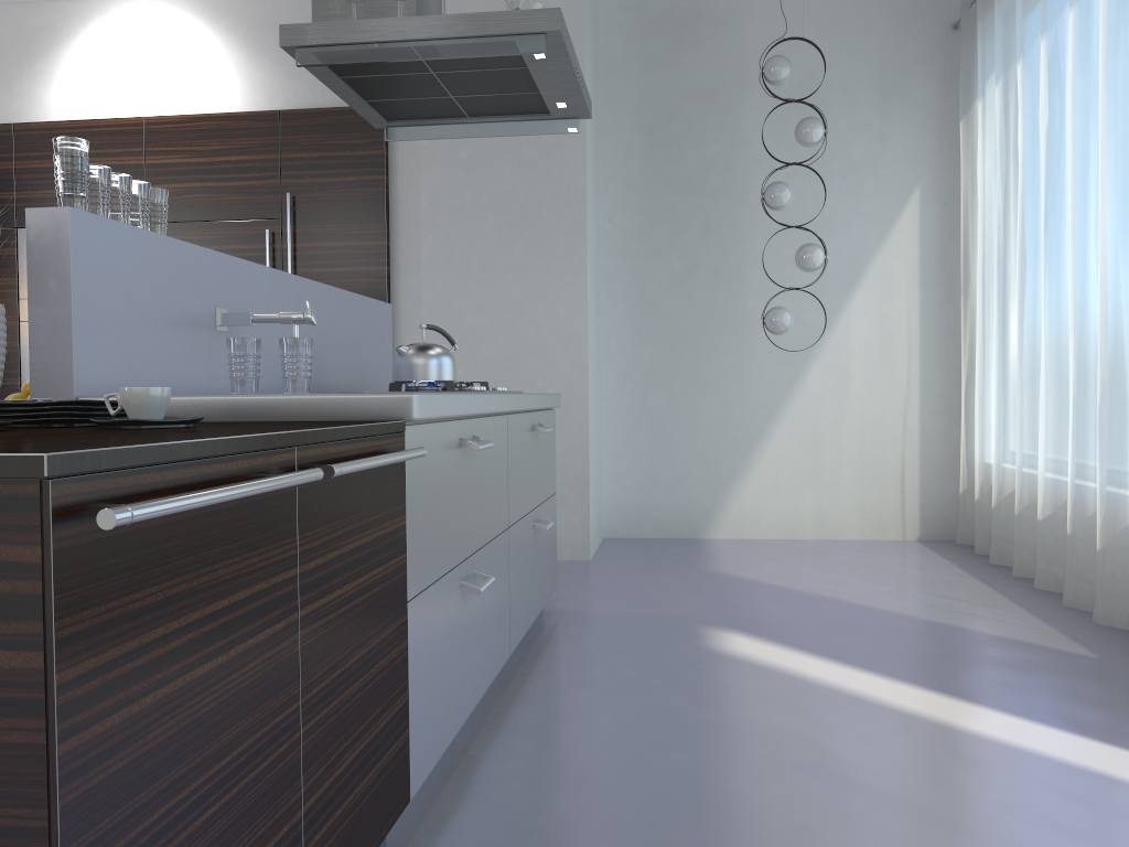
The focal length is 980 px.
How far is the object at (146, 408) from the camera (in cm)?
160.0
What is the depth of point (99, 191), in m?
2.146
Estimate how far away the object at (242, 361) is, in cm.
208.9
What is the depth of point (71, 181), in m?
2.066
